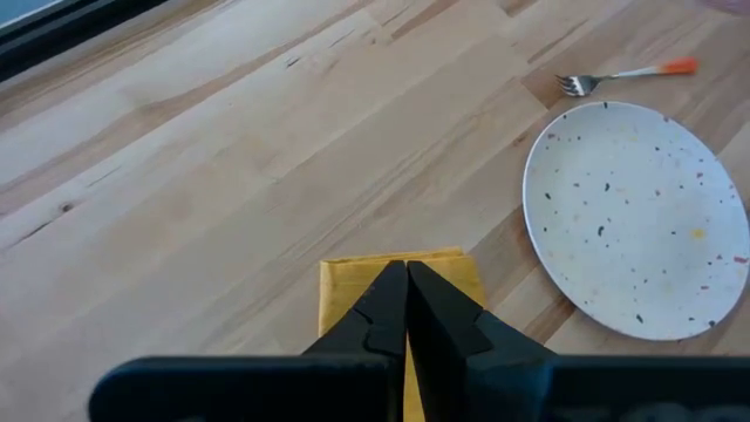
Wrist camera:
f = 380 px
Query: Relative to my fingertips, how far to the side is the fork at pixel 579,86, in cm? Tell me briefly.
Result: Maybe 17.8 centimetres right.
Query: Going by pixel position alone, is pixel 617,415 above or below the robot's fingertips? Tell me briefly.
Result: Pixel 617,415 appears below the robot's fingertips in the image.
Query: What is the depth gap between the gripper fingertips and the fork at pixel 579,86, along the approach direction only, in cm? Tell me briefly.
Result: Looks like 27.7 centimetres.
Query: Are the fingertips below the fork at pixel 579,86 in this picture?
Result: Yes.
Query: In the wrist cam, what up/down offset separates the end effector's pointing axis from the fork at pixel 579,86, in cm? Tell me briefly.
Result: About 4.8 centimetres up.
